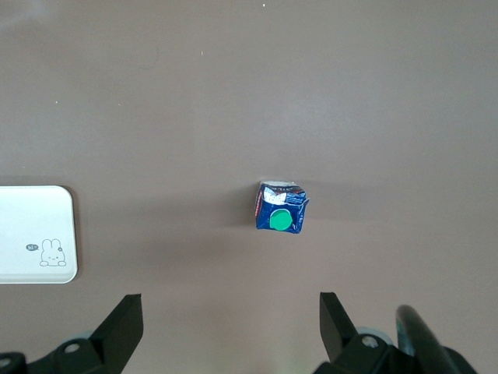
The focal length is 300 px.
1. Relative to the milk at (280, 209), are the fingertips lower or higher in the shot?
lower
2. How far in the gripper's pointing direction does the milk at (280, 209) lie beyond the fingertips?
11.1 inches
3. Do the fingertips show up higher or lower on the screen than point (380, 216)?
lower
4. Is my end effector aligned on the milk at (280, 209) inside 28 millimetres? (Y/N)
N
